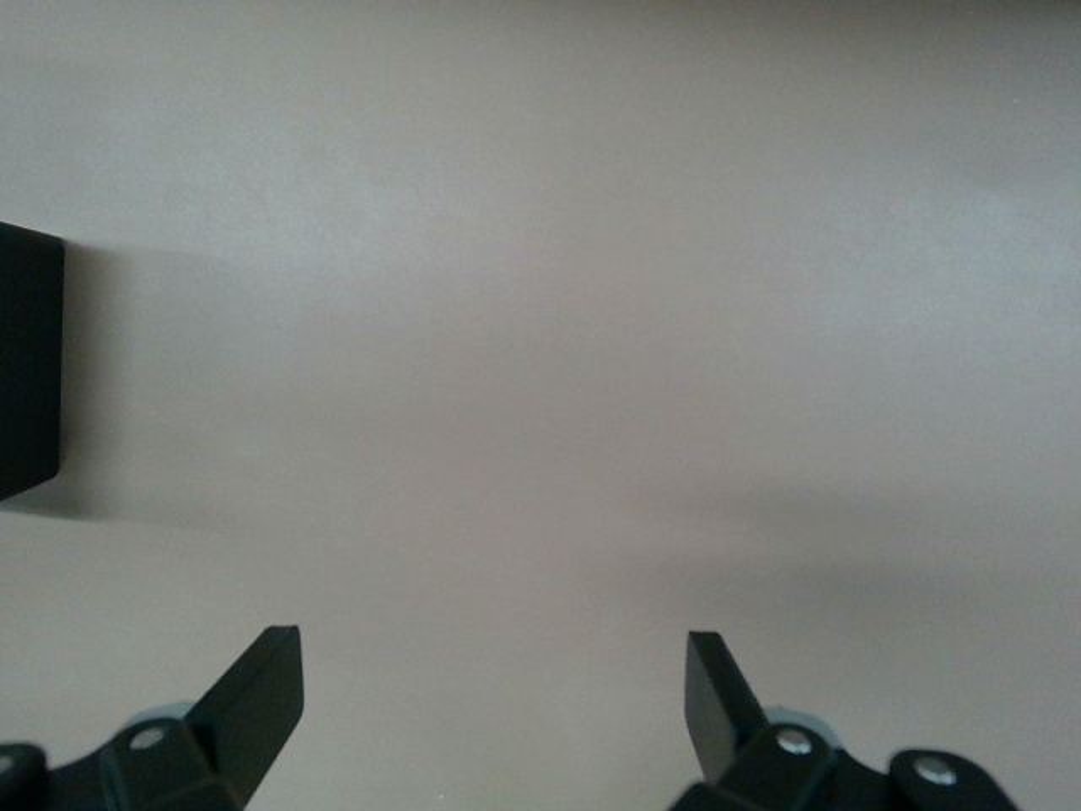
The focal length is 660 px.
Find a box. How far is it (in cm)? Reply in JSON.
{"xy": [27, 365], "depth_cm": 54.9}
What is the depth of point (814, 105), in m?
0.551
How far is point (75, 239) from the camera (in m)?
0.583
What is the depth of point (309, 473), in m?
0.602
